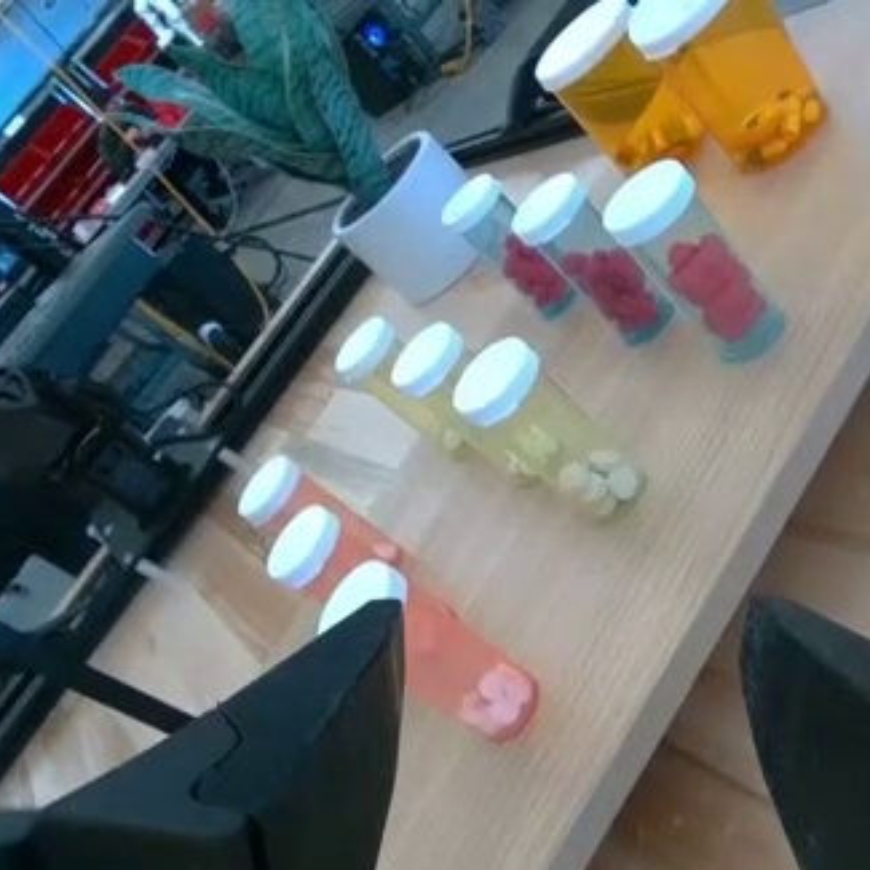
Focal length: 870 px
(1) In the camera's view, which direction should the gripper travel to get farther from the round white cap seen at (303, 547), right or left?
(a) right (b) left
Solution: (a) right
(2) Always grabbing the rightmost remaining item in view, which of the small bottle seen at (659, 223) or the round white cap seen at (303, 547) gets picked second?
(a) the round white cap (b) the small bottle
Solution: (a) the round white cap
(3) Which way, left or right, should the small bottle seen at (659, 223) be pushed, as seen from the camera, to bring it to the middle of the picture?
(a) right (b) left
Solution: (b) left
